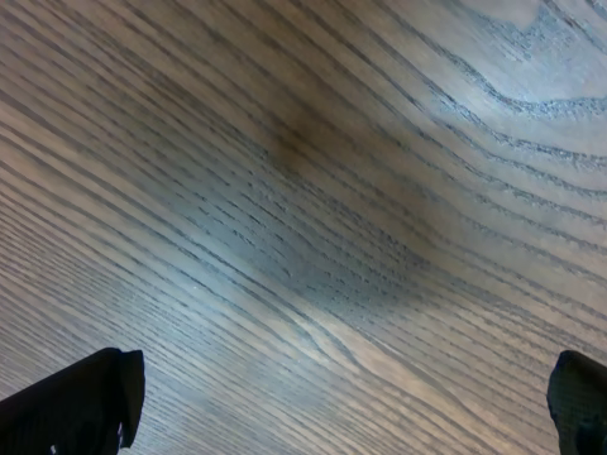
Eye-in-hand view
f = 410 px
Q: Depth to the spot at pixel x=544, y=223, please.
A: 135mm
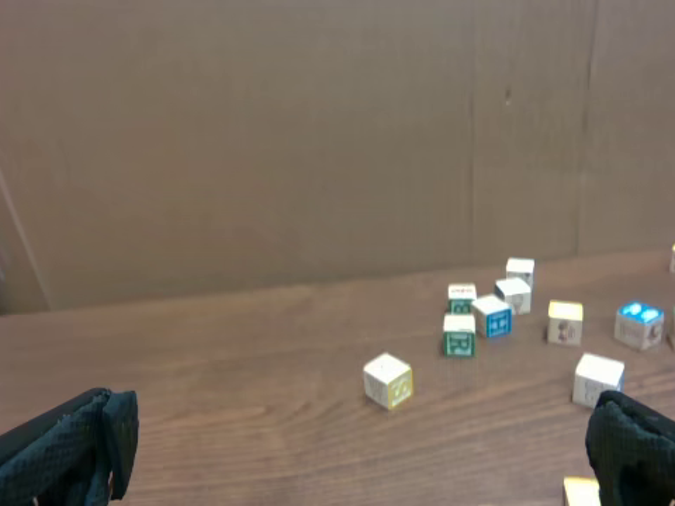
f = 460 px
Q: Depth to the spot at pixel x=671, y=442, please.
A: 70mm
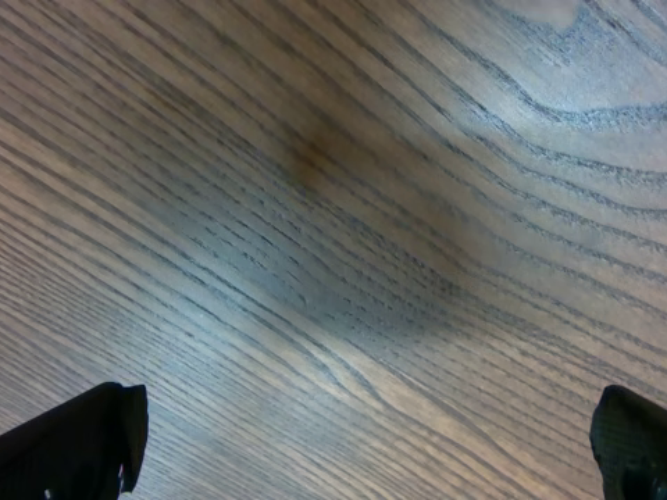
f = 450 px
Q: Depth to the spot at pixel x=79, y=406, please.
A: 81mm
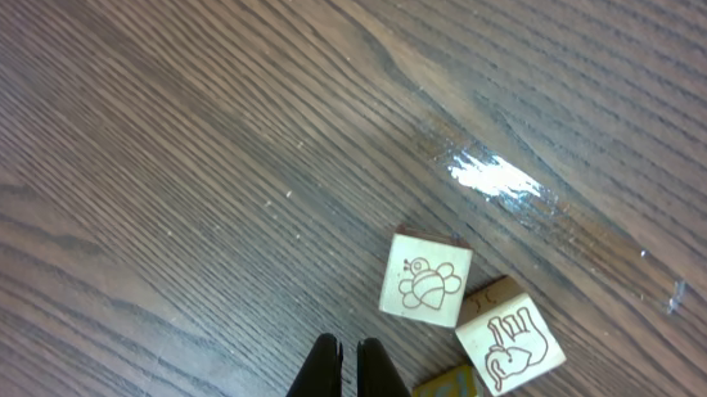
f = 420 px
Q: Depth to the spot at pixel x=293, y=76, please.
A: 189mm
